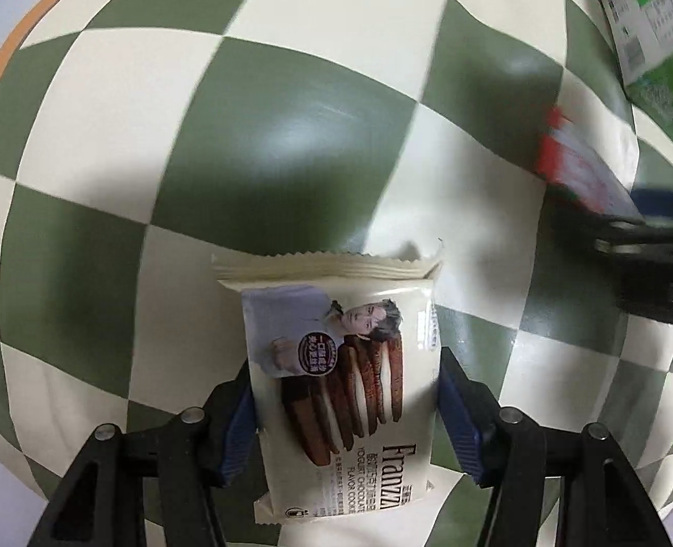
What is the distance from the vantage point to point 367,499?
0.093m

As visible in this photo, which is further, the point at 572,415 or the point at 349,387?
the point at 572,415

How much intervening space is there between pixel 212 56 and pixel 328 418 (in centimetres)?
14.8

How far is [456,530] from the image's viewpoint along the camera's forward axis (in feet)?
0.445

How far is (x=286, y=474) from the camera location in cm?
9.1

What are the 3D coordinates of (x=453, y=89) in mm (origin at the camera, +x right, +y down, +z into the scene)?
(50, -80, 116)

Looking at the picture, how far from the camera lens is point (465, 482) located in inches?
5.22

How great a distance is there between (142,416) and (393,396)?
0.373 ft

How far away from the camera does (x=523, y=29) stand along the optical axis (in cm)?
11.4

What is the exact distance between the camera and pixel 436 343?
97mm

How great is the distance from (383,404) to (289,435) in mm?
32

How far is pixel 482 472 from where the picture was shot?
0.202 ft

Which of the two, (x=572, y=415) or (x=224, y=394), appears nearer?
(x=224, y=394)

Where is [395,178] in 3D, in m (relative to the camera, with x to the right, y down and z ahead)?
(0.023, -0.037, 0.118)

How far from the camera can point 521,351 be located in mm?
132

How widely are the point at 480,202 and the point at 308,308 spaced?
86mm

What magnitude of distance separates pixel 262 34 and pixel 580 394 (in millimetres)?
243

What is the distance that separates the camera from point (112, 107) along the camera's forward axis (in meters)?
0.105

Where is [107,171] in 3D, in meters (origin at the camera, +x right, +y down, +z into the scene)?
(-0.100, -0.044, 0.107)
